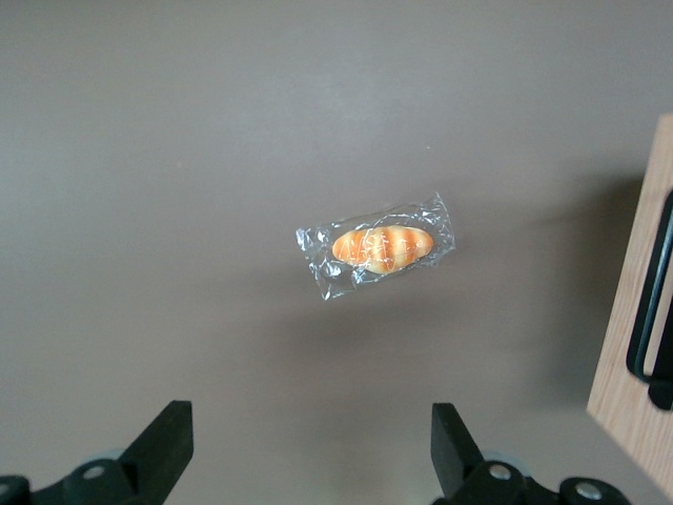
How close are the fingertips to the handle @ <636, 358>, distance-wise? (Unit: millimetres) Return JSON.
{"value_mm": 334}
